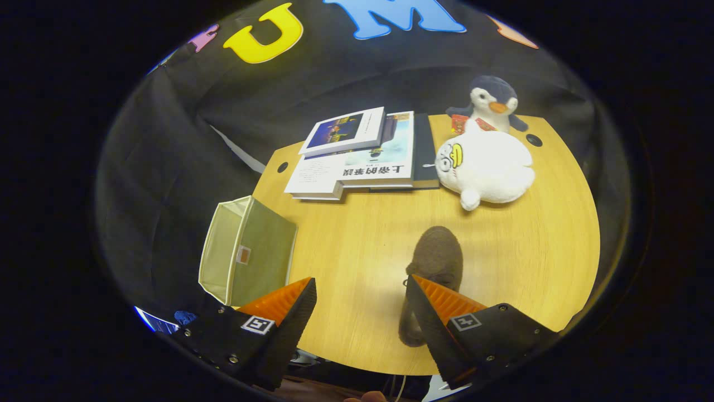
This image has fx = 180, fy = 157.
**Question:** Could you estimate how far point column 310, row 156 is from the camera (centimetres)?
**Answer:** 50 centimetres

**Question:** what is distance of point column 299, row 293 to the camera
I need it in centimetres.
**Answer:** 11 centimetres

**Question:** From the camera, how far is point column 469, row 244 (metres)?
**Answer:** 0.29 metres

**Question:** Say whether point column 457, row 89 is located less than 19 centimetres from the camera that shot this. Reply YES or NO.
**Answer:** NO

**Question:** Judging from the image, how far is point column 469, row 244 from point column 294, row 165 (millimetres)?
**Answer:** 657 millimetres

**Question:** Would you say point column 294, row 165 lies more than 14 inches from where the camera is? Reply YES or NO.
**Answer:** YES

